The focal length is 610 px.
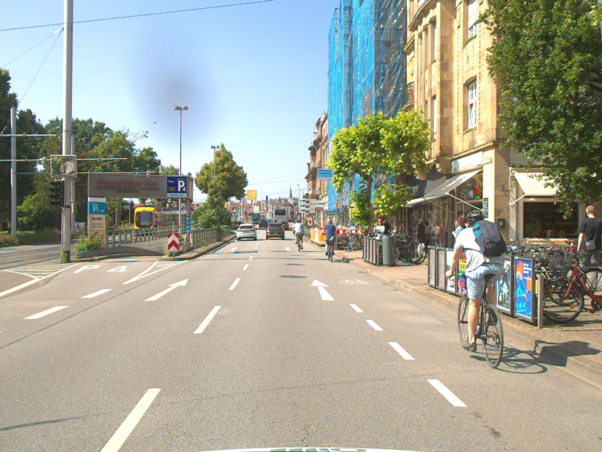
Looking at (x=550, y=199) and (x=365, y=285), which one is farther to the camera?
(x=550, y=199)

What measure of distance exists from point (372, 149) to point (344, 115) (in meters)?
20.5

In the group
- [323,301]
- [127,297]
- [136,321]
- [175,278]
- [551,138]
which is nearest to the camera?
[136,321]

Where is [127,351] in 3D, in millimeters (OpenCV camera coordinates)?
(-2156, 1490, 7495)

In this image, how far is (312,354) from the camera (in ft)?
24.1

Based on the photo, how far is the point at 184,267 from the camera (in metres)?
21.9

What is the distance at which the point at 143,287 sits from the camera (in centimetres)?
1553

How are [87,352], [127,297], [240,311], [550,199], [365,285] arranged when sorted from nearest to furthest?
[87,352]
[240,311]
[127,297]
[365,285]
[550,199]

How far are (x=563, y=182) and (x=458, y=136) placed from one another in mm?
8332

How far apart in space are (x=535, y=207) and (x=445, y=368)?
915 inches

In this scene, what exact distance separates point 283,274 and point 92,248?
15.5 metres

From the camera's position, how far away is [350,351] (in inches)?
299

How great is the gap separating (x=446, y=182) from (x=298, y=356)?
21.7 meters

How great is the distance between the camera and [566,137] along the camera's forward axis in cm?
1872

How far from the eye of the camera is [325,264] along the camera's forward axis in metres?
23.6

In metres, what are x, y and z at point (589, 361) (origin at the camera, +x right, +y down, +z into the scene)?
(3.23, 1.45, 6.91)

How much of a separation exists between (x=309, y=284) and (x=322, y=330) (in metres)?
6.83

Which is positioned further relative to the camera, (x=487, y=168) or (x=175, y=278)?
(x=487, y=168)

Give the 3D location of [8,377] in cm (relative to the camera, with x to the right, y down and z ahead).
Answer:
(-311, 153, 638)

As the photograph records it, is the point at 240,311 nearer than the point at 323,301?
Yes

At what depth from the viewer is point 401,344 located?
8.21 m

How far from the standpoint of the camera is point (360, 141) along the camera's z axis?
25862 mm

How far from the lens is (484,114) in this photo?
79.7 ft
